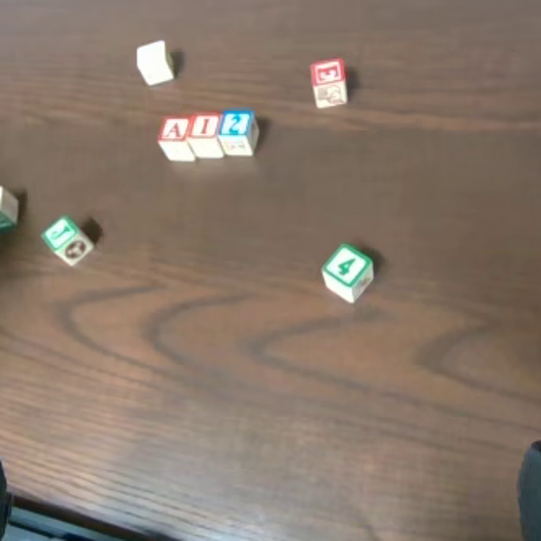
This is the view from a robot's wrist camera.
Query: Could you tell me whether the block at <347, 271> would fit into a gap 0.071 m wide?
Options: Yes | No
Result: Yes
